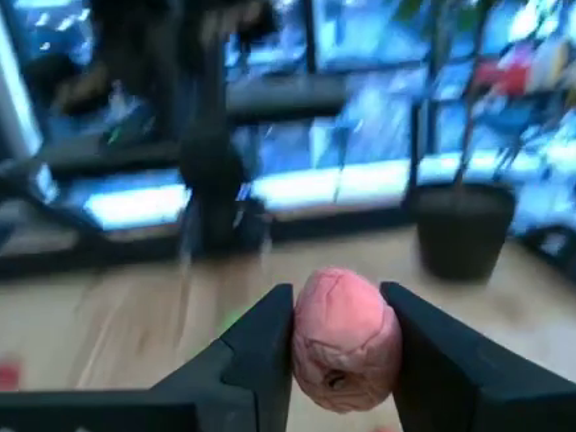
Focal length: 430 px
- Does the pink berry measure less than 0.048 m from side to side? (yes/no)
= Yes.
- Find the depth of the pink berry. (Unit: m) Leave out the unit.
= 0.079
